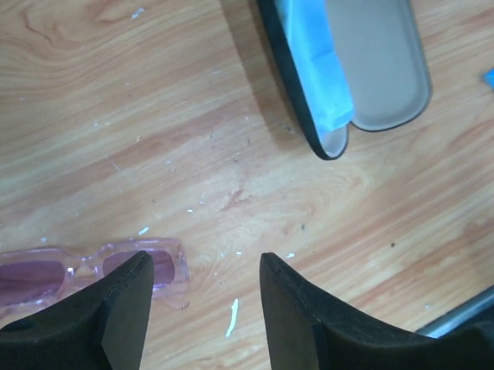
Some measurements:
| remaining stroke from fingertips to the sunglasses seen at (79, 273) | 5.0 centimetres |
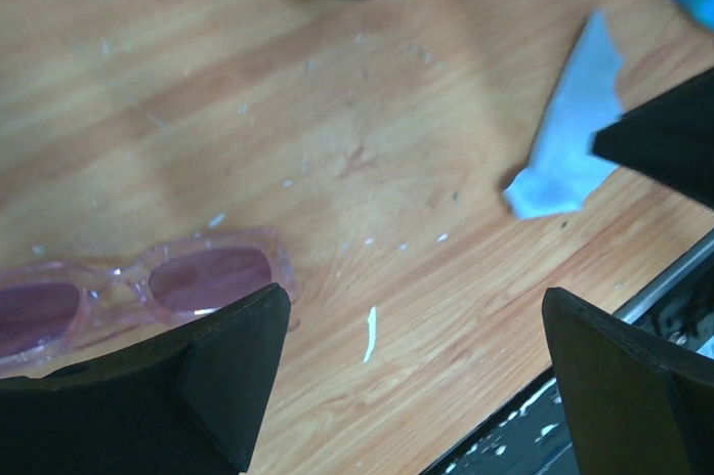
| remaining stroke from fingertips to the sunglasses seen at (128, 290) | 2.7 centimetres |
